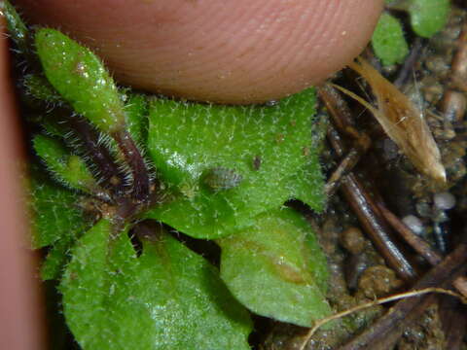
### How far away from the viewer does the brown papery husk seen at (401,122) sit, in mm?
Approximately 44 millimetres.

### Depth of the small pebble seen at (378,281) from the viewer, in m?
Looks like 0.044 metres.

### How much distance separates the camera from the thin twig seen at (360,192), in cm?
It's 4.6 centimetres away.

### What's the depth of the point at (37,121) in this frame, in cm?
About 4.1 centimetres.

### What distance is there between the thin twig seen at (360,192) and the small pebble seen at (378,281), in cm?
Around 0.5 centimetres.

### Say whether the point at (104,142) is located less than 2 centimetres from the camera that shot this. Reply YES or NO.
NO

